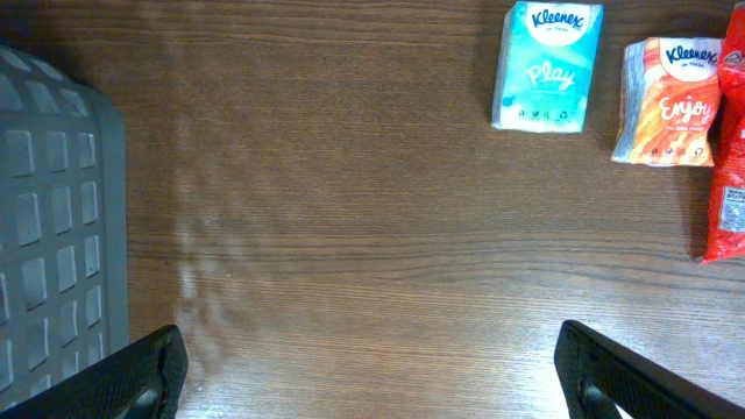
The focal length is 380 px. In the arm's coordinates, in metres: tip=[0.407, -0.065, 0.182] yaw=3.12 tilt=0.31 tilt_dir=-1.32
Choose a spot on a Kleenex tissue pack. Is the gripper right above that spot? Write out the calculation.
Kleenex tissue pack: pixel (552, 29)
Going straight down, the gripper lands at: (394, 215)
Offset right in the picture ≈ 0.094 m
Offset up in the picture ≈ 0.121 m
Picture right, in the arm's axes = (cos(yaw), sin(yaw)) = (cos(3.12), sin(3.12)) = (-1.000, 0.022)
Picture up, in the arm's axes = (-sin(yaw), cos(yaw)) = (-0.022, -1.000)
Move = offset right · picture right + offset up · picture up = 0.094 · (-1.000, 0.022) + 0.121 · (-0.022, -1.000) = (-0.097, -0.119) m
Goal = tip + move = (0.407, -0.065) + (-0.097, -0.119) = (0.310, -0.184) m
Length of the move = √((-0.097)² + (-0.119)²) = 0.154 m
Lined up (within 0.02 m)? 0.154 ≥ 0.02, so no
